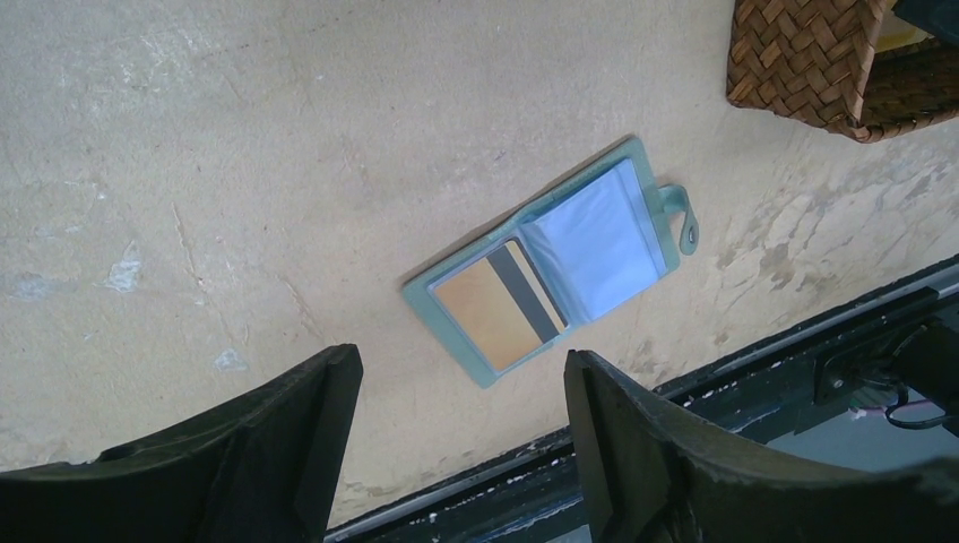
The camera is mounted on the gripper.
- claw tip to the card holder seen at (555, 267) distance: 157 mm
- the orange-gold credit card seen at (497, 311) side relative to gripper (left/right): right
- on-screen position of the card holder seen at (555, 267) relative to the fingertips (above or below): above
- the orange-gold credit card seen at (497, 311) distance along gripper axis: 103 mm
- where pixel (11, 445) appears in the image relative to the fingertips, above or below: below
